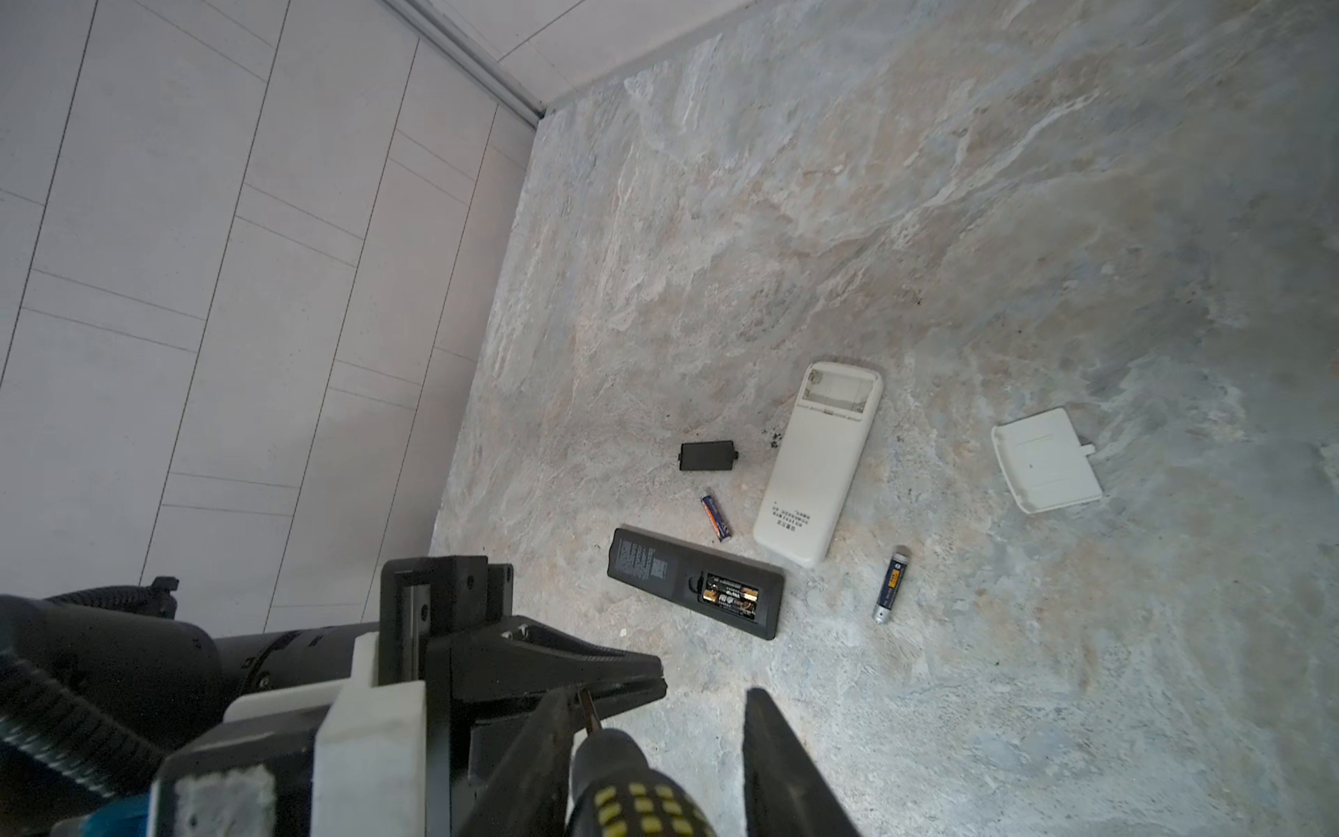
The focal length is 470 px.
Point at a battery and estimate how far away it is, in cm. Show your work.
Location: (895, 573)
Opposite edges: (878, 622), (902, 553)
Size in the image = √((902 − 878)² + (622 − 553)²) = 73 px
Physical size ≈ 4.4 cm
Distance = focal length × physical size ÷ size in the image = 470 × 4.4 ÷ 73 = 28.3 cm
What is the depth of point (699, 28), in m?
0.524
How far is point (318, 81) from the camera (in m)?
0.587
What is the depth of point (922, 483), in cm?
30.0
